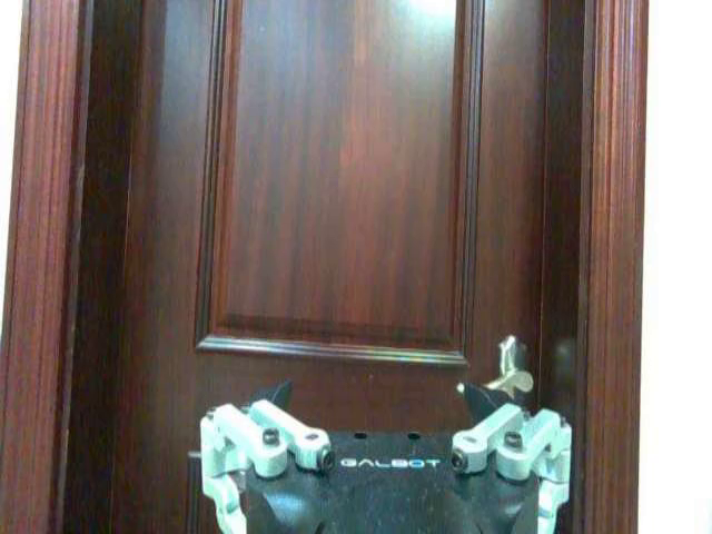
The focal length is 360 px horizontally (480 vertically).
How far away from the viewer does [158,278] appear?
620 millimetres

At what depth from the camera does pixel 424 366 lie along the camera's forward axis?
619 mm

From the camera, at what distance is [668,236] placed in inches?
21.41

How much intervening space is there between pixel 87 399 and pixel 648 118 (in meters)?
0.892

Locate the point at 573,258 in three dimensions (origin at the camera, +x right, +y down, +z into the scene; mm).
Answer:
(327, -11, 564)

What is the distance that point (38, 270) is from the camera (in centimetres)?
50.0

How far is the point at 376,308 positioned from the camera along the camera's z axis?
2.088 ft

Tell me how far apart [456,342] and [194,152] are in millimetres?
521

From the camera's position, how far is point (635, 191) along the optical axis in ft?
1.719

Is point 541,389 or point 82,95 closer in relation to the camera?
point 82,95

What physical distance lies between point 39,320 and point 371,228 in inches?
19.52

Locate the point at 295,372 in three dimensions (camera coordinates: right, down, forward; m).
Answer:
(-0.115, 0.133, 0.617)

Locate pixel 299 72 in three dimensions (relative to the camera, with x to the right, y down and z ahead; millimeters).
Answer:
(-114, -263, 652)

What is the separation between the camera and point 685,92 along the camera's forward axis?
55.5 centimetres

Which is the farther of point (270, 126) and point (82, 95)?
point (270, 126)

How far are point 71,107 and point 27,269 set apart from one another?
0.181m

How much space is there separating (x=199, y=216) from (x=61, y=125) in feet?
0.668

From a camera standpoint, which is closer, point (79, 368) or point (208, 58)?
point (79, 368)

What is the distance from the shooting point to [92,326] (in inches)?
21.29

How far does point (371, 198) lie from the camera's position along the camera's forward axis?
64.5 cm

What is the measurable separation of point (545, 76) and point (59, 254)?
31.56 inches
